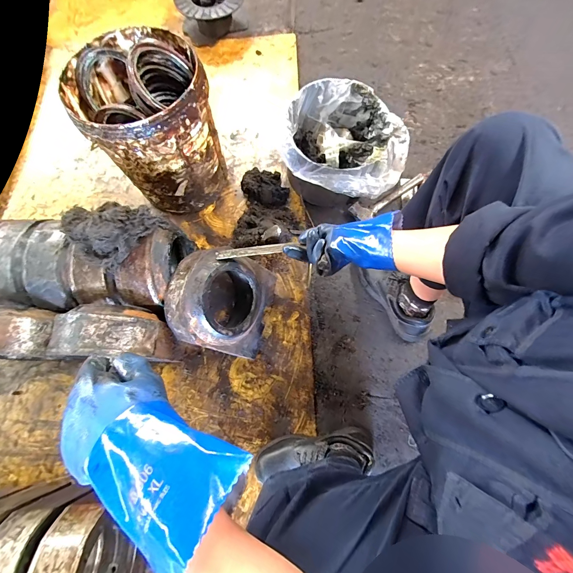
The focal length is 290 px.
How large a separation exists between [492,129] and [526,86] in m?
1.168

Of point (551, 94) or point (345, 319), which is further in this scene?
point (551, 94)

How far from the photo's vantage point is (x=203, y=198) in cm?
88.7

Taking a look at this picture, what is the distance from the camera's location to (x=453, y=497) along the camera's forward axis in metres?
0.237

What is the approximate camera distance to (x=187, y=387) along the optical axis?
2.502 ft

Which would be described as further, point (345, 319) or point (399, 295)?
point (345, 319)

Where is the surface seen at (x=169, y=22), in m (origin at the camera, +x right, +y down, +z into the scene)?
(-0.474, -1.071, 1.176)

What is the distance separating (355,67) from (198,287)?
1.147 m

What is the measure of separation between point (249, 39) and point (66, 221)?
3.521ft

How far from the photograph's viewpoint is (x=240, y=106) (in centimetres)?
112.3

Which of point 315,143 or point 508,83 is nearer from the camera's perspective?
point 315,143

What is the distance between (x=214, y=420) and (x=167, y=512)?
55.6 centimetres

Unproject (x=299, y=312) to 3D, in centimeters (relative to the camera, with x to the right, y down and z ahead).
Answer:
(3.7, 7.3, 81.2)

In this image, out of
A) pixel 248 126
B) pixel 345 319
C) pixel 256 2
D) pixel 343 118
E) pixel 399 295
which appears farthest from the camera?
pixel 256 2

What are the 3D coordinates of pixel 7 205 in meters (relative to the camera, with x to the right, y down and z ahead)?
(-0.899, -0.260, 0.934)

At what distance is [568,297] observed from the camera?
27.4cm

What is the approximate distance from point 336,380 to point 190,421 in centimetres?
38.5

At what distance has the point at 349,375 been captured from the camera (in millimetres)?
757

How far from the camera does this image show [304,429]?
0.719 metres

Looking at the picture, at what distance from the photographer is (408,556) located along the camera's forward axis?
0.292m

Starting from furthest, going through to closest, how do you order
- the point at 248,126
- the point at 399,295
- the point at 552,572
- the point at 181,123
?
the point at 248,126 → the point at 399,295 → the point at 181,123 → the point at 552,572

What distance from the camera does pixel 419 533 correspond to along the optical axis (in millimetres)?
310

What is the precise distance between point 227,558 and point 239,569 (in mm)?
12
